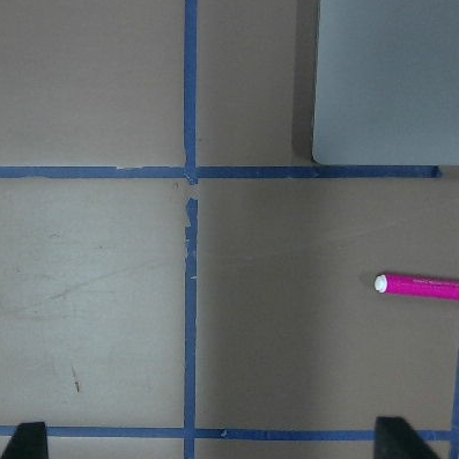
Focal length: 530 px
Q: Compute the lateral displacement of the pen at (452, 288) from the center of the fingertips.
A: 9.0 inches right
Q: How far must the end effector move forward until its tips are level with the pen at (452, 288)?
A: 11.4 inches
